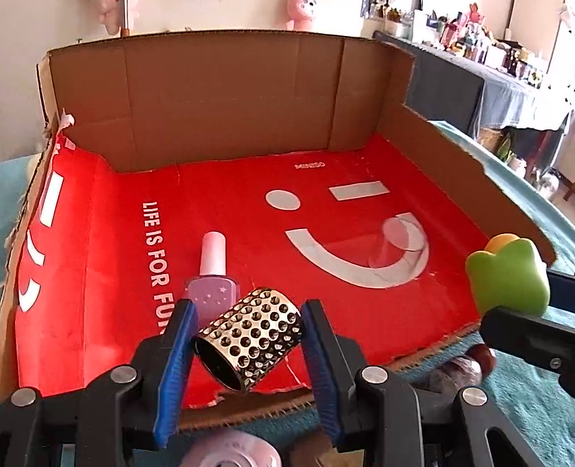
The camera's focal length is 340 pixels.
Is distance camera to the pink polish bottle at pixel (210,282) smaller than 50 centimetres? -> yes
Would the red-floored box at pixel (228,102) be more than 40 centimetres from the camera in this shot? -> no
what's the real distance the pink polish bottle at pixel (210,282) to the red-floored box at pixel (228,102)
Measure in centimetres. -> approximately 18.9 centimetres
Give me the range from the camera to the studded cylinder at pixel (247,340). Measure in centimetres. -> approximately 9.8 centimetres
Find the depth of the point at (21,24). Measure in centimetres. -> approximately 77.5 centimetres
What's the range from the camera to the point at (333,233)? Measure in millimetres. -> approximately 291 millimetres
